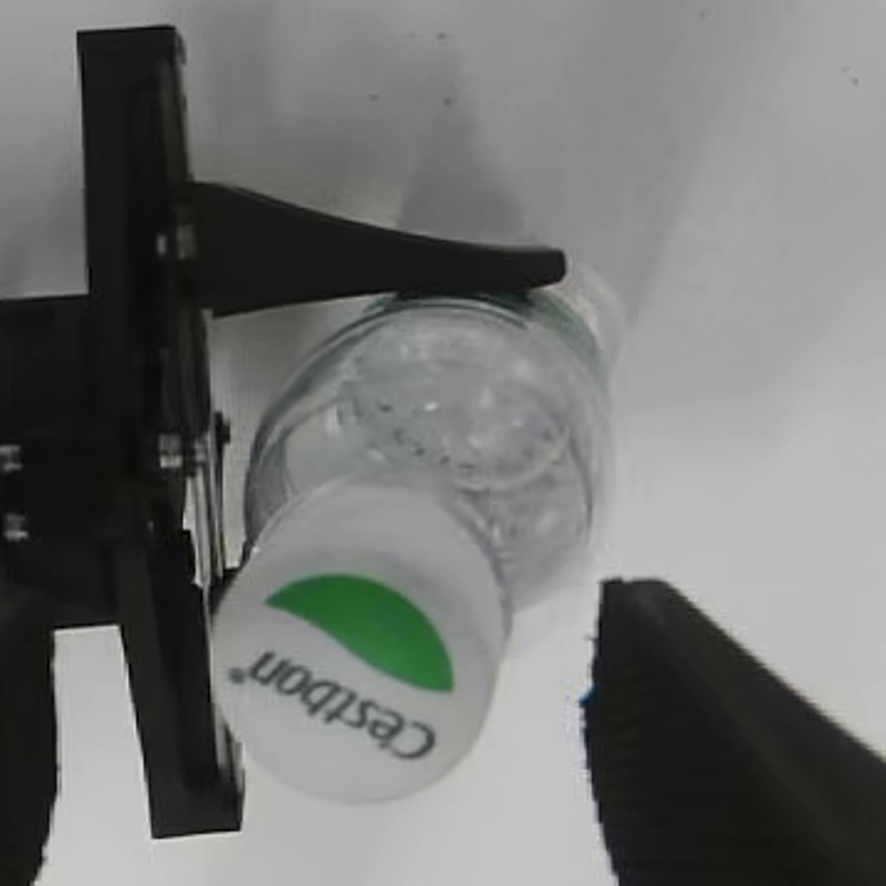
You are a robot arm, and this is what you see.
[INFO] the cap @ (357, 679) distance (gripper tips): 0.01 m
